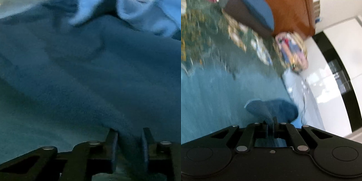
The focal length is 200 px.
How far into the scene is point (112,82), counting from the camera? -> 202 mm.
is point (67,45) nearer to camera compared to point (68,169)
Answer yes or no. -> No.
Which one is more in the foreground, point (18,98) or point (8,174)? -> Point (8,174).
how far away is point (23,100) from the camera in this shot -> 225 mm.
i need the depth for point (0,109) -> 215 mm.
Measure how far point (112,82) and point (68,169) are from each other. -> 135 mm.
